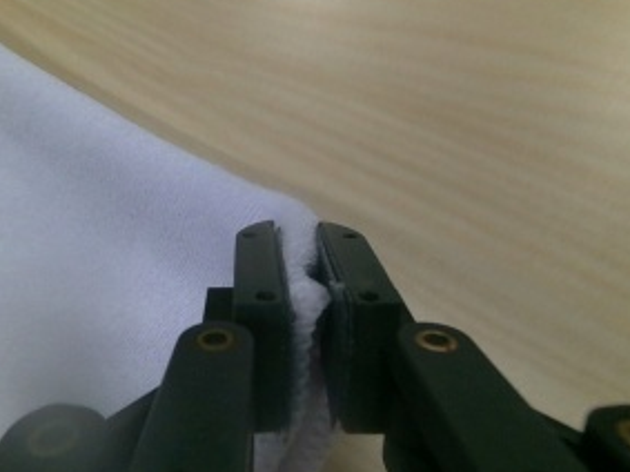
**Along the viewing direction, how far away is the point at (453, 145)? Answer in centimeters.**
16.6 cm

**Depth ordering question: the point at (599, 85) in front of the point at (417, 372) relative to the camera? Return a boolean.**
false

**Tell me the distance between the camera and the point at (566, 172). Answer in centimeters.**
15.9 cm

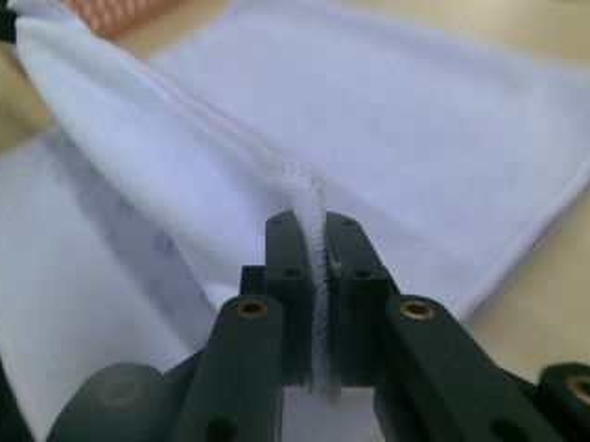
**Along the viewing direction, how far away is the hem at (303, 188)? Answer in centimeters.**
11.2 cm

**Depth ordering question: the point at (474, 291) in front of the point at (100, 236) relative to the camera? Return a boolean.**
true

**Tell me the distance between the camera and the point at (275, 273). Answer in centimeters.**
8.0 cm

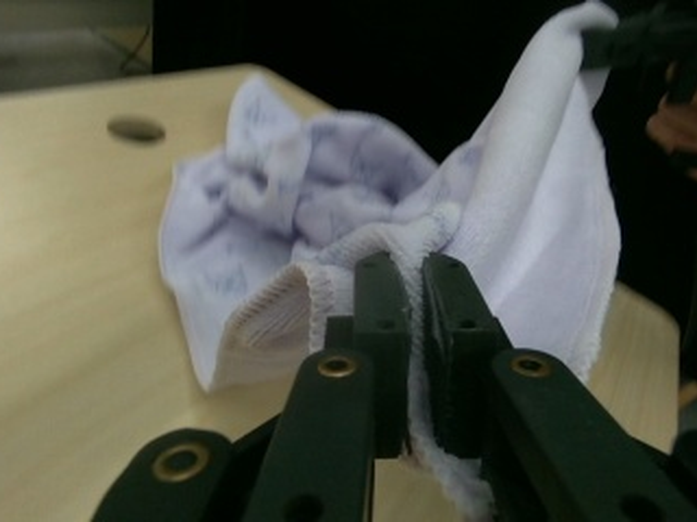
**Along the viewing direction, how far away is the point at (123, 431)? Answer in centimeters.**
22.4 cm

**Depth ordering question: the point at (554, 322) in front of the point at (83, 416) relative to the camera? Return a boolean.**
true

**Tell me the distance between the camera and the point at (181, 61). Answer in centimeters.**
130.6 cm

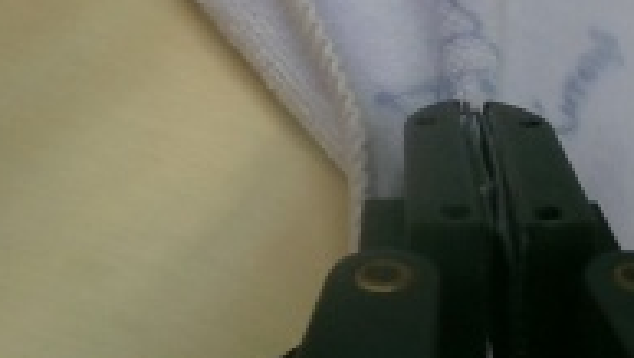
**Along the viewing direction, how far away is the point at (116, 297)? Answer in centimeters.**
12.2 cm

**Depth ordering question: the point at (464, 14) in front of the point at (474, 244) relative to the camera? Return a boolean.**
false

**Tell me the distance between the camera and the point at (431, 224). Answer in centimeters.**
7.9 cm

